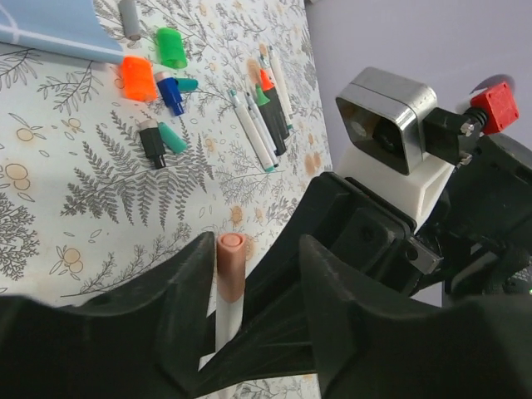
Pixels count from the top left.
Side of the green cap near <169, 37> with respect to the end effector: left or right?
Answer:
Looks like left.
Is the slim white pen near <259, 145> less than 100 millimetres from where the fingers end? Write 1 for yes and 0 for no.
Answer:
0
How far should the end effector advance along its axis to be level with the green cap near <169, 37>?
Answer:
Estimated 223 millimetres.
